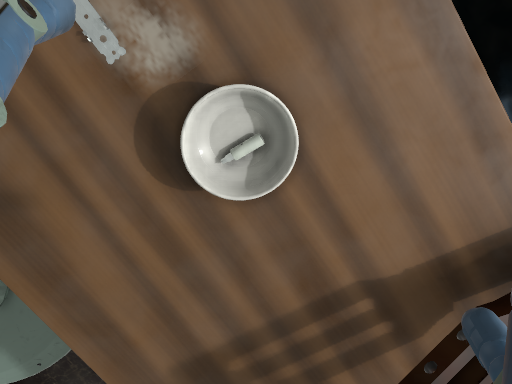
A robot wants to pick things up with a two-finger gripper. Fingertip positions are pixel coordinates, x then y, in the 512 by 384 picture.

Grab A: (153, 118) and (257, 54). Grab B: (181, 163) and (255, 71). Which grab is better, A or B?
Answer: B

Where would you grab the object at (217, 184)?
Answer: [[219, 72], [299, 161]]

